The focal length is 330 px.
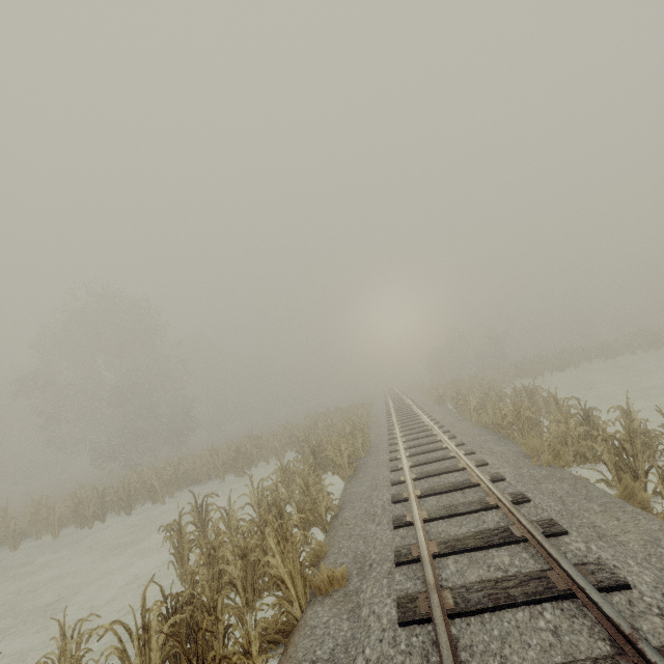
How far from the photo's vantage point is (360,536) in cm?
658

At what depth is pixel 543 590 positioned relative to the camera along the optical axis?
12.2ft

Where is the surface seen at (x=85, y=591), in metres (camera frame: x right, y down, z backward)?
(-6.86, 7.23, -9.24)

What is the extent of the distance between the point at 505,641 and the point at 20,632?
1107 centimetres

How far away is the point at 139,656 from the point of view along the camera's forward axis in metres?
4.17

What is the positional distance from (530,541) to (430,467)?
4.75 metres

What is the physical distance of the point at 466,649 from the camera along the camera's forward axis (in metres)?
3.28

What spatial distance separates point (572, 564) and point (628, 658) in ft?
3.39

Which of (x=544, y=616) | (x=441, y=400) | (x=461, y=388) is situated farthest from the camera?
(x=441, y=400)

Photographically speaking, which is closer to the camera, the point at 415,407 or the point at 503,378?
the point at 415,407

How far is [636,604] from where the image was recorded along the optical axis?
10.8 ft

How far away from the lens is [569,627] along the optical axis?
324 cm

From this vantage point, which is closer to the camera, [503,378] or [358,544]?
[358,544]

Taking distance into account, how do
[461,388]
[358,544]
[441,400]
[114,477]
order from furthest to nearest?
1. [114,477]
2. [441,400]
3. [461,388]
4. [358,544]

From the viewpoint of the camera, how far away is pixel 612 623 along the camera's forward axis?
2.96m

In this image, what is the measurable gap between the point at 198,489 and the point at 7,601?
8.88 meters

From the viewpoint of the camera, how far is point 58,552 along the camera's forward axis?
13461mm

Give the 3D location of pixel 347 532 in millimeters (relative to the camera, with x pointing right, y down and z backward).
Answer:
(313, 4176, -6906)

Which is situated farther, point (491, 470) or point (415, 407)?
point (415, 407)

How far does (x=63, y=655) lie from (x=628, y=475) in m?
9.87
